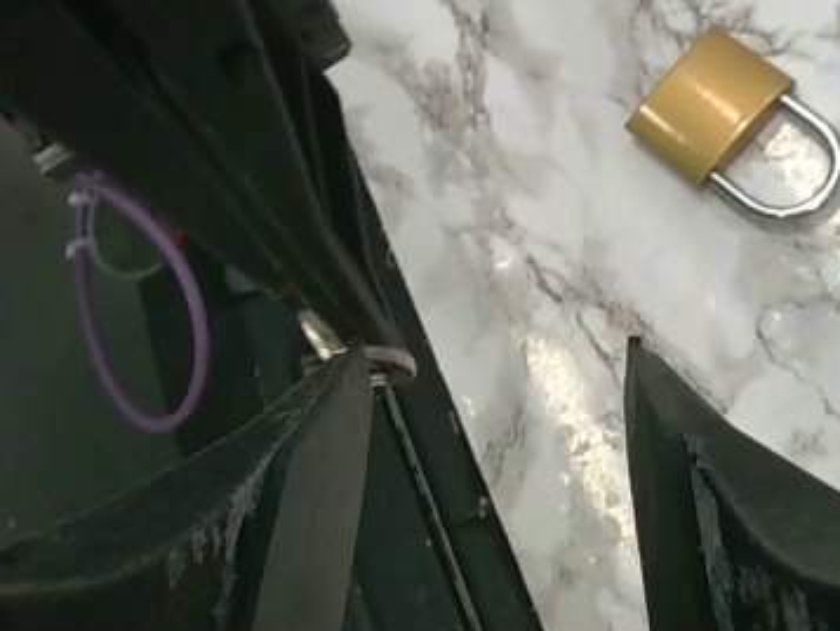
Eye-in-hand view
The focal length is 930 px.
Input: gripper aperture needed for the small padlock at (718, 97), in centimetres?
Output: about 5.9 cm
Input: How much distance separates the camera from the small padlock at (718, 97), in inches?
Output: about 17.0 in
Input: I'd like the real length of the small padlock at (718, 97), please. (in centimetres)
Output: about 9.5 cm
